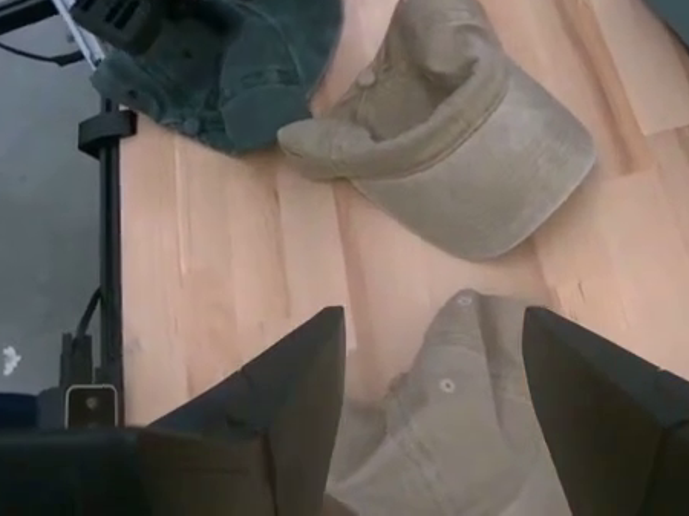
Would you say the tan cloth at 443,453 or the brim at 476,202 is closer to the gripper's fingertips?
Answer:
the tan cloth
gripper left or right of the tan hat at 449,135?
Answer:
left
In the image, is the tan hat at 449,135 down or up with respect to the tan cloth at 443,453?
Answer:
up
